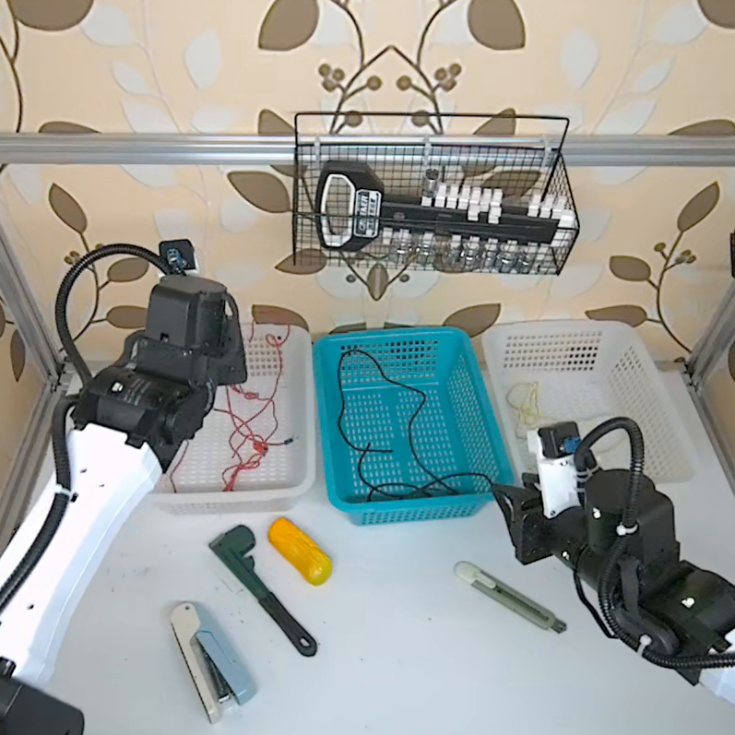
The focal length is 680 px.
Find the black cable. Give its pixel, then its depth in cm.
(466, 475), 106.4 cm
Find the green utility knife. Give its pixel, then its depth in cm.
(465, 570), 96.4 cm
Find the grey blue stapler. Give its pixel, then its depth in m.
(219, 669), 0.854 m
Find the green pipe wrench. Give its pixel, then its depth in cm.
(307, 645), 89.8 cm
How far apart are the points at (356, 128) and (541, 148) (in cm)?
25.0
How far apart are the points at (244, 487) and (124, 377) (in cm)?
53.6
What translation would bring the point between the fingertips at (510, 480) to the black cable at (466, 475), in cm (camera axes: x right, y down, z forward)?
0.5, 1.0, 28.4
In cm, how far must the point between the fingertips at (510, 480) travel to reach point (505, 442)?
22.5
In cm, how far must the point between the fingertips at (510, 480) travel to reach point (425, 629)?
26.3
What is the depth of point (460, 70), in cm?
86.4
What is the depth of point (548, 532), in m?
0.674
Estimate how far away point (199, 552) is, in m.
0.990
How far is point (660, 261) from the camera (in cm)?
108.7
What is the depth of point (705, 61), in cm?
85.0
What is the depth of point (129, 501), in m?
0.509
